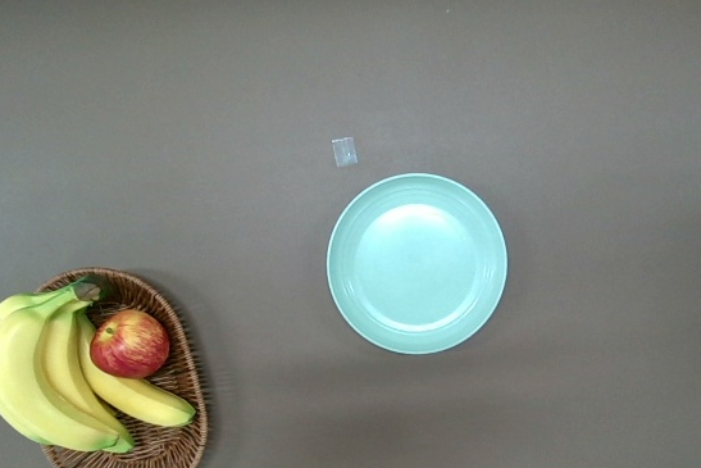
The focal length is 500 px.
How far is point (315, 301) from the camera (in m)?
0.578
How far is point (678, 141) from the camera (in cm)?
54.1
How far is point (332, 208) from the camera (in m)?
0.564
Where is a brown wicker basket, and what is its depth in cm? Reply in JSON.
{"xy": [164, 455], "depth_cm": 60.3}
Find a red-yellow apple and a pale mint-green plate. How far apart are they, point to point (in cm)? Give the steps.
Red-yellow apple: pixel (131, 345), depth ≈ 52.9 cm
Pale mint-green plate: pixel (418, 257), depth ≈ 56.2 cm
Offset in the image plane ≈ 32.4 cm
Depth offset = 56.2 - 52.9 = 3.3 cm
Distance = √(offset in the image plane² + depth offset²) = √(32.4² + 3.3²) = 32.6 cm
